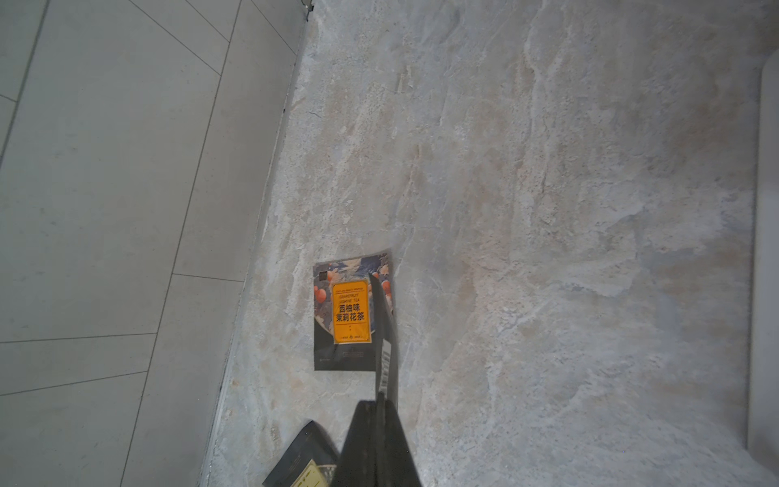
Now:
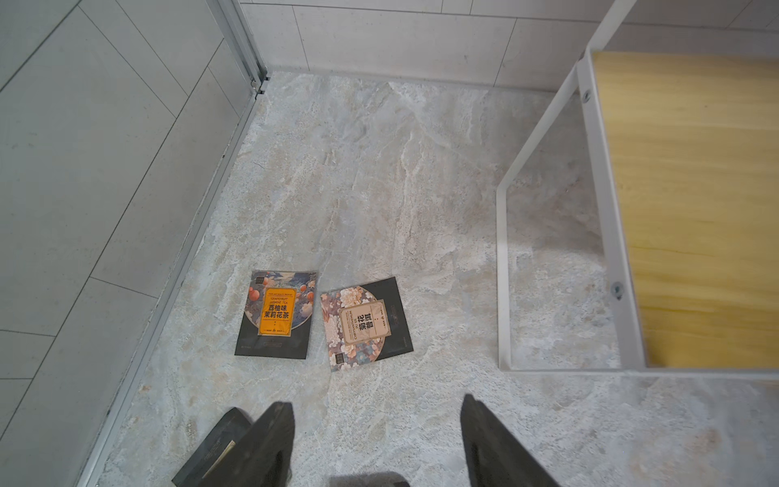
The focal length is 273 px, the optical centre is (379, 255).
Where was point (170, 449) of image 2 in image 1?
[260, 449]
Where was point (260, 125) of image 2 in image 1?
[313, 56]
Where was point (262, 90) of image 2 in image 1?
[312, 5]
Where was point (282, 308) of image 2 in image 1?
[355, 308]
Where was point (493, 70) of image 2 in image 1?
out of view
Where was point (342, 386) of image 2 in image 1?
[435, 422]
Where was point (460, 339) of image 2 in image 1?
[650, 382]
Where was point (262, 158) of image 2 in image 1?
[318, 103]
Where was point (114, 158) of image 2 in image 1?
[160, 141]
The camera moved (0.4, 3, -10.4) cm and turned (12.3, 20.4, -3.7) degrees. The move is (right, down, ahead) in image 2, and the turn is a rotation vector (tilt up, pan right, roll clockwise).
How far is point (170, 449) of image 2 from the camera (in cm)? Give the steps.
Match in image 1: (260, 449)
Lens distortion: small, but non-square pixels can throw off triangulation
Depth ≈ 26.3 cm
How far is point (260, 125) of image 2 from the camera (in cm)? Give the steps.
Match in image 1: (313, 56)
Lens distortion: small, but non-square pixels can throw off triangulation
Depth ≈ 41.2 cm
